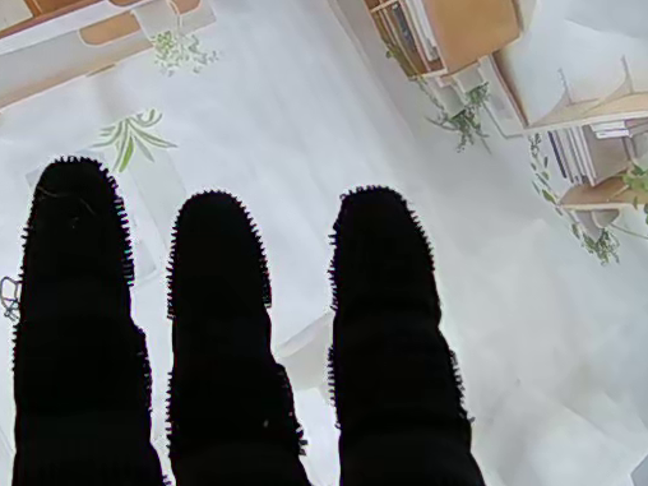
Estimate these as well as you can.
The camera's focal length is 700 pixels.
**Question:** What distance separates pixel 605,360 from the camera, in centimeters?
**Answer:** Approximately 117.1 cm

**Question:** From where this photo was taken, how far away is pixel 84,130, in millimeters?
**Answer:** Approximately 675 mm

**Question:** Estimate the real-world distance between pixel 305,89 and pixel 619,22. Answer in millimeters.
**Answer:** Approximately 657 mm

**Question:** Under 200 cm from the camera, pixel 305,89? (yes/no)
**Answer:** Yes

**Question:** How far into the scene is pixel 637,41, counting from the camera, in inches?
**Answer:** Approximately 47.6 in

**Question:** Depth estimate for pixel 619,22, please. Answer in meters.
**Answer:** Approximately 1.194 m

